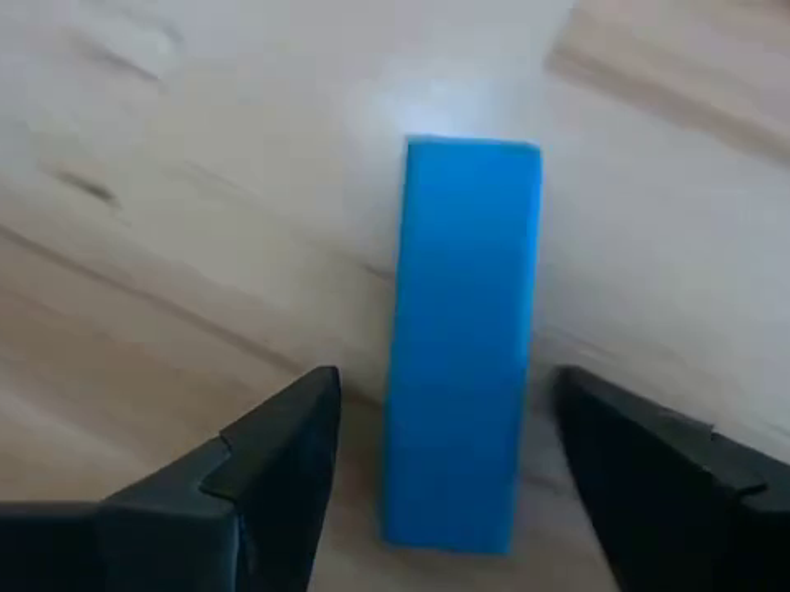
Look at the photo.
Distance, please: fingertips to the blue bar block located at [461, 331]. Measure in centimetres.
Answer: About 1.6 centimetres.
